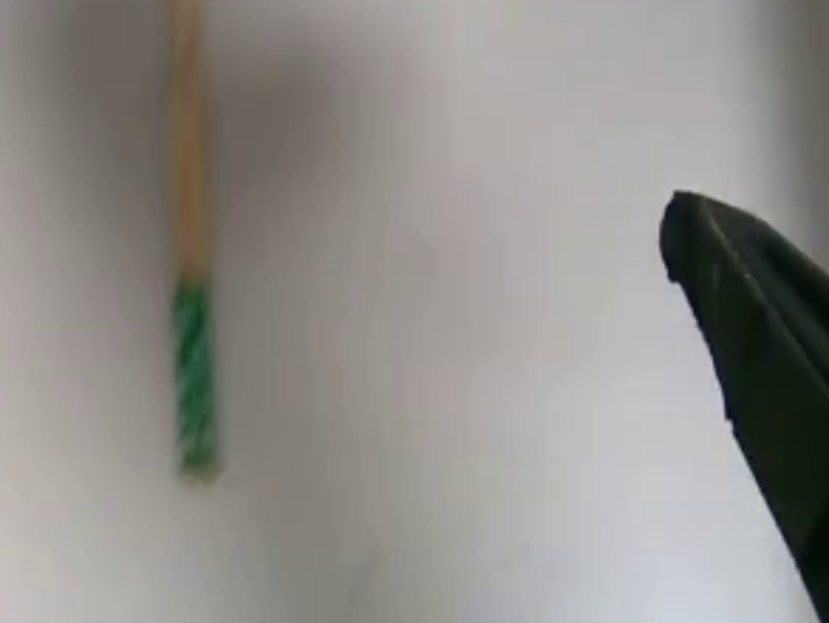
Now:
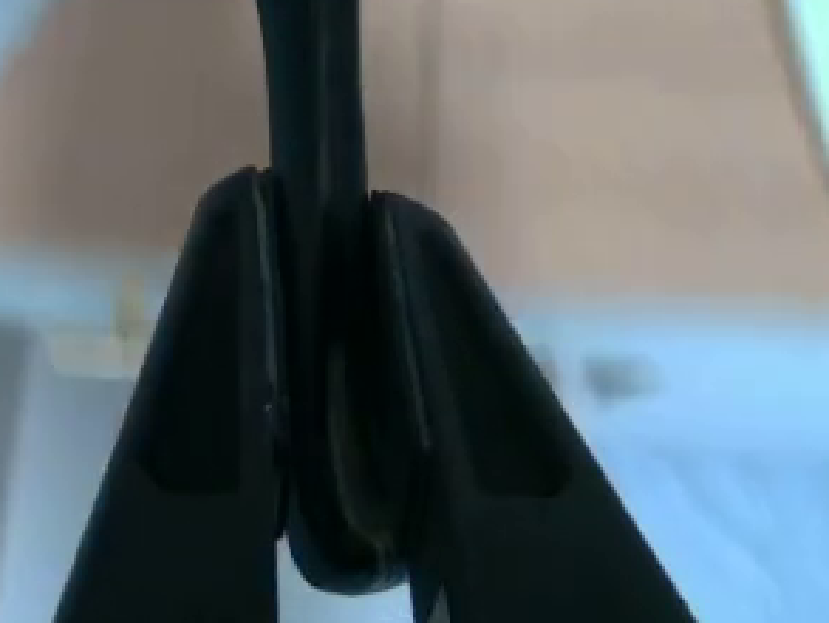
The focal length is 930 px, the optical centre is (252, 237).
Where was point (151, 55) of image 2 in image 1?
out of view
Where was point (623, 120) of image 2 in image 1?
out of view
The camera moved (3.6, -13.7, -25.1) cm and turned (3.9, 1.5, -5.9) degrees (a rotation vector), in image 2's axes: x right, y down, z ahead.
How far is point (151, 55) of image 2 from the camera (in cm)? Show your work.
Same point in image 1: out of view, so can't triangulate
Depth by eye ~ 25.5 cm
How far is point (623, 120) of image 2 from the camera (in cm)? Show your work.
Same point in image 1: out of view, so can't triangulate
Depth by eye ~ 24.7 cm
